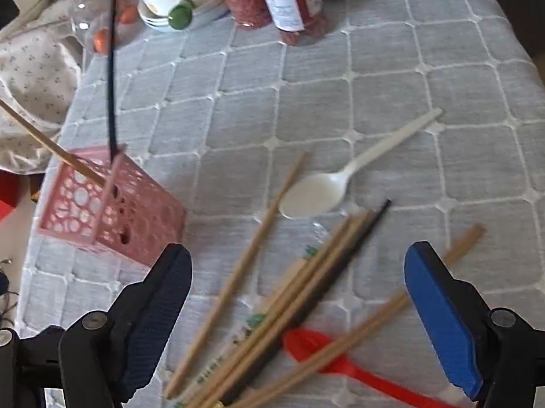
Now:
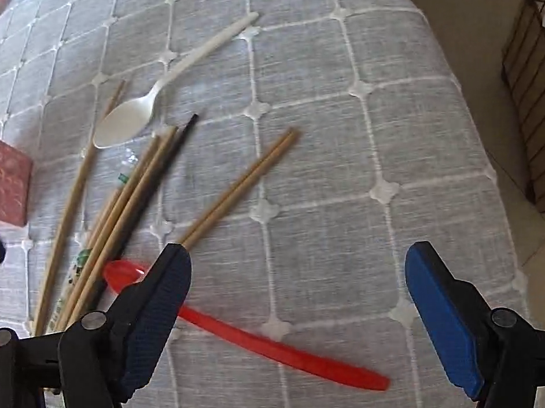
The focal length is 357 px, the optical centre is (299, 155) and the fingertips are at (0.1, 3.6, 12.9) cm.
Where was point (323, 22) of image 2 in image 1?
[499, 128]
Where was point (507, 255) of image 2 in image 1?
out of view
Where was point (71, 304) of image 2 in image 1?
[232, 364]
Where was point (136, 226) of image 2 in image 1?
[322, 298]
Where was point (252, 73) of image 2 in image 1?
[441, 169]
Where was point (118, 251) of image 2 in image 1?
[299, 319]
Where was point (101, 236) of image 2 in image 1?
[281, 303]
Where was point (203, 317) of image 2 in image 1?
[383, 383]
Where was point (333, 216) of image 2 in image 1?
[507, 302]
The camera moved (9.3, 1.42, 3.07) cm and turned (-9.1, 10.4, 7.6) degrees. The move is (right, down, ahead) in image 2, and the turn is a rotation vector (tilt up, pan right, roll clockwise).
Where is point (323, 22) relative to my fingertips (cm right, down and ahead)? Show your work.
Same point in image 1: (499, 128)
Lens distortion: too large to triangulate
Depth by eye ≈ 25.4 cm
Right of the camera ≈ 1.7 cm
Down from the camera ≈ -10.0 cm
From the fingertips = (right, down, depth) − fingertips = (1.7, -10.0, 25.4) − (0.1, 3.6, 12.9) = (1.6, -13.6, 12.5) cm
Between the fingers? no
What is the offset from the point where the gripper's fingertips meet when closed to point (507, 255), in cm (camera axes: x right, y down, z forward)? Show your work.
Same point in image 1: out of view, so can't triangulate
Depth by eye ≈ 17.4 cm
Right of the camera ≈ 11.9 cm
Down from the camera ≈ 5.8 cm
From the fingertips = (right, down, depth) − fingertips = (11.9, 5.8, 17.4) − (0.1, 3.6, 12.9) = (11.8, 2.2, 4.5) cm
Between the fingers? no
